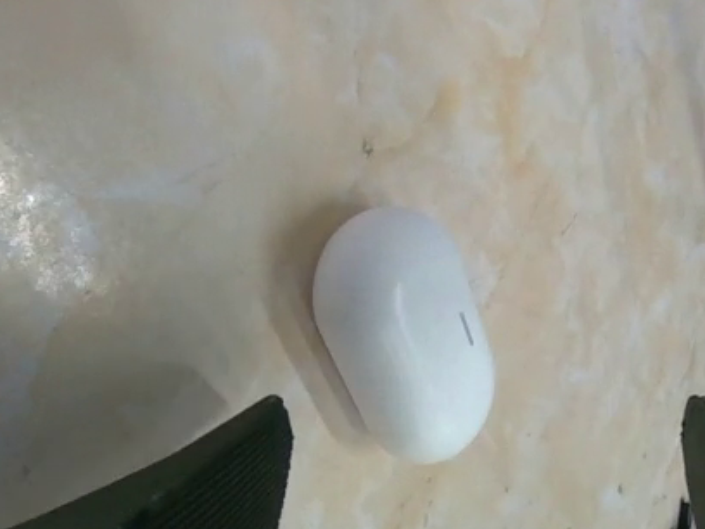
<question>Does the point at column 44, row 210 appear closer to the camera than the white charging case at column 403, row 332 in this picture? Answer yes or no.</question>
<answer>Yes</answer>
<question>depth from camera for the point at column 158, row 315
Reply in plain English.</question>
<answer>Looks like 14.8 cm.</answer>
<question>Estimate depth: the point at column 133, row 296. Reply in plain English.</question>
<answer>I'd say 14.4 cm.</answer>
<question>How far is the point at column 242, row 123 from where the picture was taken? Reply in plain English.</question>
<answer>Roughly 15.8 cm.</answer>
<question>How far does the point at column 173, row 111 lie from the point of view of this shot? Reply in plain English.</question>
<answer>It's about 14.7 cm away.</answer>
